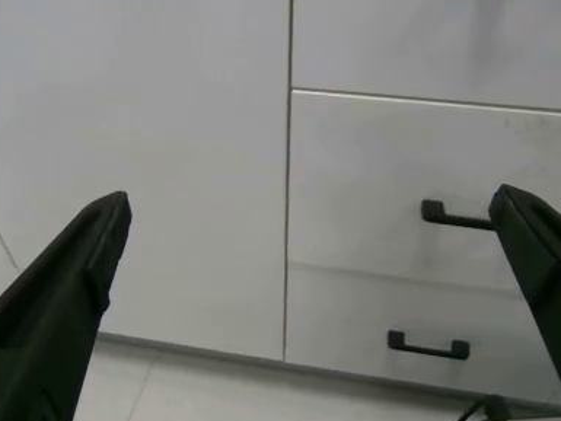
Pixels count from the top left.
what is distance of the drawer handle at 459,222 to the camera
Answer:
45.7 cm
If I'm looking through this camera, how far away is the spot at 338,108?
Answer:
42.0 cm
Estimate the camera's range to the spot at 207,114.
Answer:
44.7 cm
Depth to the spot at 251,124, please.
Answer:
44.6 cm
Depth estimate for the spot at 244,328, please.
Answer:
64.9 cm
Give me the range from the camera to the spot at 204,405.
Answer:
72.7 cm
Say the depth of the spot at 200,353.
Answer:
78.1 cm
